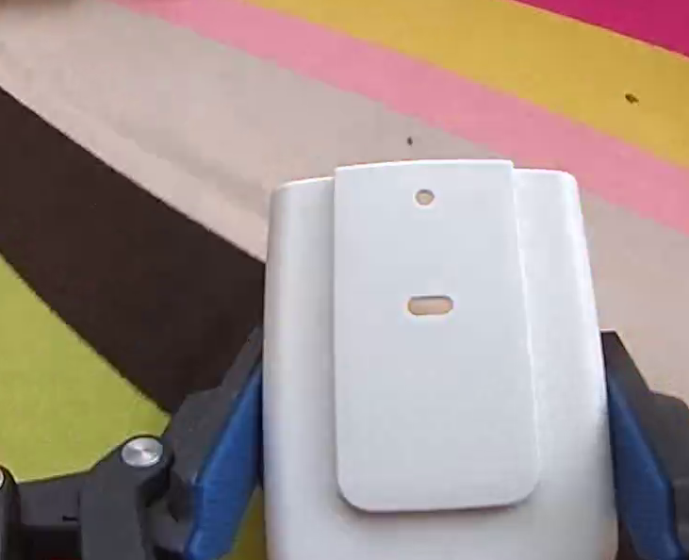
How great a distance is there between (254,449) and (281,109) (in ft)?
0.353

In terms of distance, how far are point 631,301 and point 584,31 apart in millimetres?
101

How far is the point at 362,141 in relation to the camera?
160mm

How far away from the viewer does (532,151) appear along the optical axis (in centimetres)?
15.1

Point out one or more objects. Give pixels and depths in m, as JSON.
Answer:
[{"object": "white plastic case", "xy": [434, 384], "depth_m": 0.093}]

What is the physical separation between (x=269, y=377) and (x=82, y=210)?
0.316ft

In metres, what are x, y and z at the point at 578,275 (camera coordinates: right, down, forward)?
(0.043, 0.000, 0.101)

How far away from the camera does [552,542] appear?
8.2 centimetres

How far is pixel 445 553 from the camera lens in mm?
84

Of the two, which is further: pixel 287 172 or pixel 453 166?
pixel 287 172

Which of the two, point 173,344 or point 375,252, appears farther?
point 173,344

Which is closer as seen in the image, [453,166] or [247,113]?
[453,166]

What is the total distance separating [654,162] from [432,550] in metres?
0.120

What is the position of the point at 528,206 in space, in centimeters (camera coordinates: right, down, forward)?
(3.5, -1.4, 10.7)

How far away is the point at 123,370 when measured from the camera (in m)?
0.137

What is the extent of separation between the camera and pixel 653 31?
164 millimetres

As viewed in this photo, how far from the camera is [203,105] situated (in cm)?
17.6

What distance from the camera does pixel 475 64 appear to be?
0.169 metres
